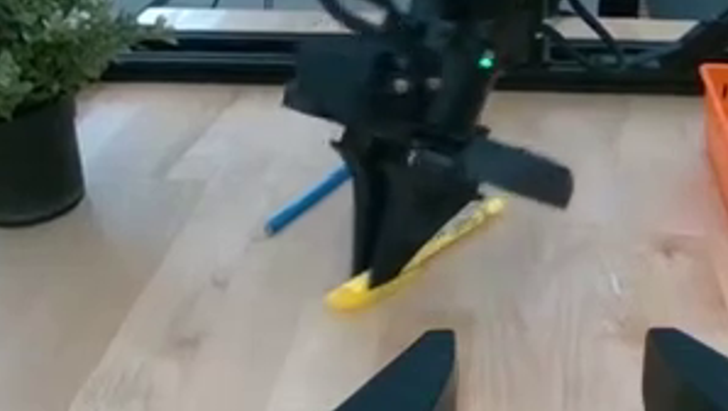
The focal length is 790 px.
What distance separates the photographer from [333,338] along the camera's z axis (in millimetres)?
420

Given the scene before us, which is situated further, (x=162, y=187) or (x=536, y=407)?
(x=162, y=187)

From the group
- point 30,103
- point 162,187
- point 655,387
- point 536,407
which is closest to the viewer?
point 655,387

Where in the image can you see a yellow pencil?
[455,231]

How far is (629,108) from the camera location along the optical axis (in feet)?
2.028

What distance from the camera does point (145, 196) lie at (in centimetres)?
55.6

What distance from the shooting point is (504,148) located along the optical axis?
0.363 meters

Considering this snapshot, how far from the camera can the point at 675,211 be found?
1.615 feet

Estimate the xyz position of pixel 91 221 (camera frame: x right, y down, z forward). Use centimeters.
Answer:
(-17.0, 1.1, 53.4)

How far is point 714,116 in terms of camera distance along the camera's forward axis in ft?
1.674

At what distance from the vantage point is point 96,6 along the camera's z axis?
1.539ft

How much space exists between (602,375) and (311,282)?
17.4 centimetres

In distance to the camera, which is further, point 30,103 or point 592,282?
point 30,103

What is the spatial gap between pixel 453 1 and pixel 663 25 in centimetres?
47.1

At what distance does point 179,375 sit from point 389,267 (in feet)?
0.387

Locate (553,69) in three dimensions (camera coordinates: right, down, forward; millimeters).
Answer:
(159, -113, 648)

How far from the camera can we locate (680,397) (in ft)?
0.280

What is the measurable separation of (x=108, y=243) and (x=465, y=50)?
26.7 cm
